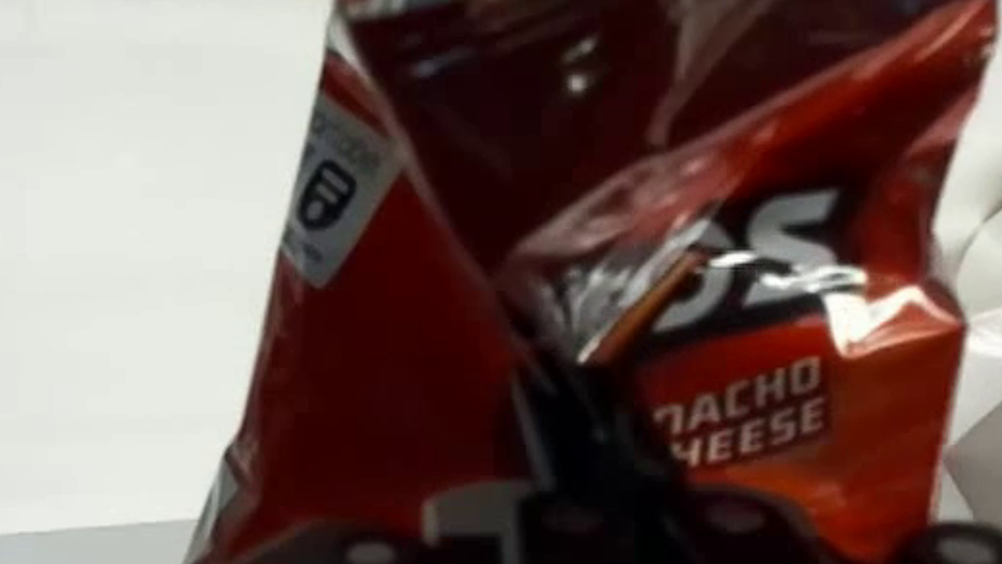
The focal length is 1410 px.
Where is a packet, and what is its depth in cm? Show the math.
Location: (667, 24)
Edges: (312, 121), (937, 187)
Apparent size = √((937 - 312)² + (187 - 121)²) = 628 px
Real size ≈ 6.8 cm
Depth = focal length · real size / apparent size = 1410 · 6.8 / 628 = 15.3 cm
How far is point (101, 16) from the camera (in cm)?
41.7
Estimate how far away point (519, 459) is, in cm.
15.3
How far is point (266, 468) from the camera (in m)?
0.164
